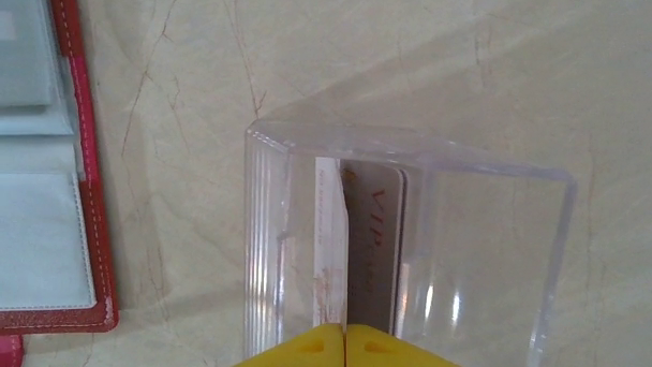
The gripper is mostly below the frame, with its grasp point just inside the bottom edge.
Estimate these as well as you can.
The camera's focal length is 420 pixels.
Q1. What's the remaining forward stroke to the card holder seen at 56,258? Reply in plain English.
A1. Estimated 55 mm.

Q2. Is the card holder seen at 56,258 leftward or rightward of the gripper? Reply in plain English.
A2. Left, that's it.

